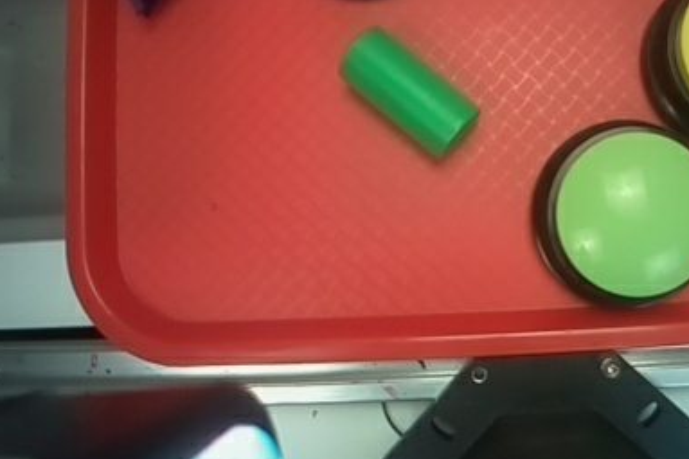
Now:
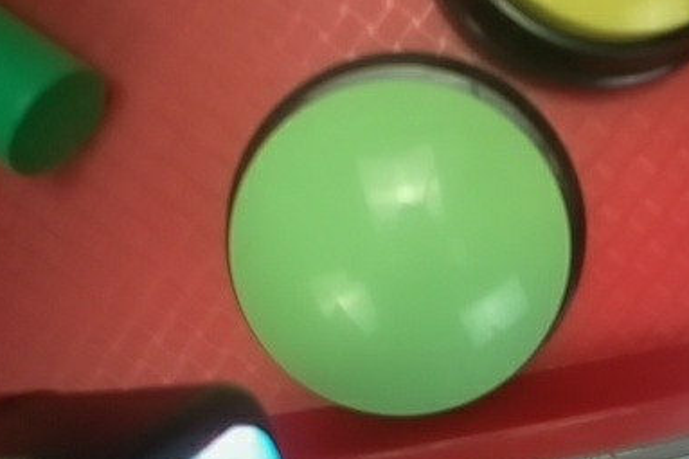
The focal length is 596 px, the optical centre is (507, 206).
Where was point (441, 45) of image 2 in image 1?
[648, 119]
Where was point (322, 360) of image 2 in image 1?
[594, 262]
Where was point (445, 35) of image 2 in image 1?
[650, 113]
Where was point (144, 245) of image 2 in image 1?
[479, 205]
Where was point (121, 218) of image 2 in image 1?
[469, 190]
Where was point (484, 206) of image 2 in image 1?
[679, 196]
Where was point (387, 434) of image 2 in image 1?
[602, 320]
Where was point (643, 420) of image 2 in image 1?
out of view
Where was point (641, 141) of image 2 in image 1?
out of view
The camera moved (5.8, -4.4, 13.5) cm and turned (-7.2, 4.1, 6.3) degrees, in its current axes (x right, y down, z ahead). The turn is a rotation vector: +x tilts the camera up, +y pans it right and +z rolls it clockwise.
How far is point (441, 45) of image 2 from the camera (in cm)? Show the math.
Match in image 1: (648, 119)
Lens distortion: small
Corrected for the turn = (648, 119) rotated by (7.2, -4.1, -6.3) degrees = (592, 30)
Shift in x = 592 - 441 = 151 px
Pixels from centre = 592 - 507 = 85 px
Depth = (focal length * move right - pixels from centre * move ahead) / shift = (596 * 5.8 - 85 * 13.5) / 151 = (3456.8 - 1147.5) / 151 = 2309.3 / 151 = 15.3 cm
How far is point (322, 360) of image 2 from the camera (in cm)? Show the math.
Match in image 1: (594, 262)
Lens distortion: small
Corrected for the turn = (594, 262) rotated by (7.2, -4.1, -6.3) degrees = (552, 179)
Shift in x = 552 - 322 = 230 px
Pixels from centre = 552 - 507 = 45 px
Depth = (focal length * move right - pixels from centre * move ahead) / shift = (596 * 5.8 - 45 * 13.5) / 230 = (3456.8 - 607.5) / 230 = 2849.3 / 230 = 12.4 cm
